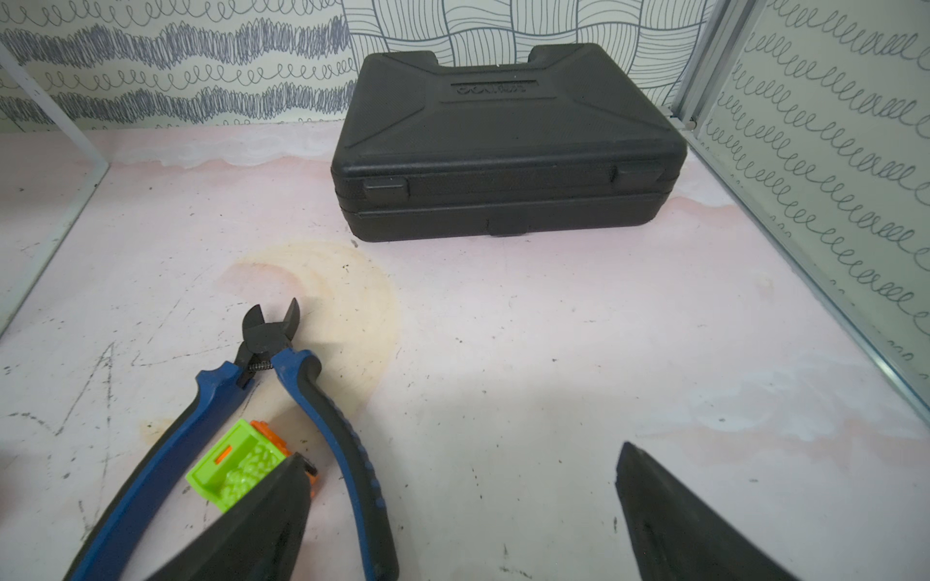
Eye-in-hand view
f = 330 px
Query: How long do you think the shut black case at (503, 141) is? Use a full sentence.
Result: Lengthwise, the shut black case at (503, 141) comes in at around 221 millimeters.
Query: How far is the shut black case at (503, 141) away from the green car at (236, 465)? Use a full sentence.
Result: The 3D distance between the shut black case at (503, 141) and the green car at (236, 465) comes to 209 millimeters.
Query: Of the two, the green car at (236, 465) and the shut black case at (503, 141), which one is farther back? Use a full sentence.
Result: Of the green car at (236, 465) and the shut black case at (503, 141), the more remote from the camera is the shut black case.
